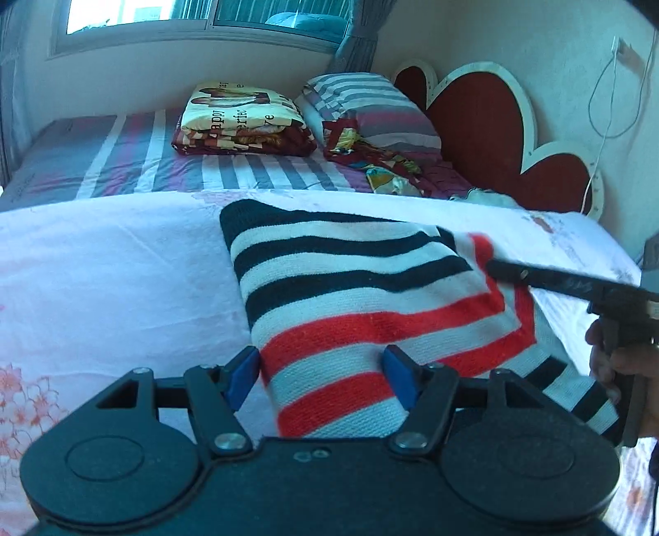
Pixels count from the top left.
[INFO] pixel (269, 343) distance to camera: 141 millimeters
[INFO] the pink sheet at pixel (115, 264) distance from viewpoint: 190 millimeters
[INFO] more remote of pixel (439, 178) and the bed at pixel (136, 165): pixel (439, 178)
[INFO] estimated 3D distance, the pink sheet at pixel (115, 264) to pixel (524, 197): 1332 millimeters
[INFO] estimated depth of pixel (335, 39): 1380 millimeters
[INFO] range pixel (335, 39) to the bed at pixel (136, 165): 1368 millimeters
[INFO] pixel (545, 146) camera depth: 888 millimeters
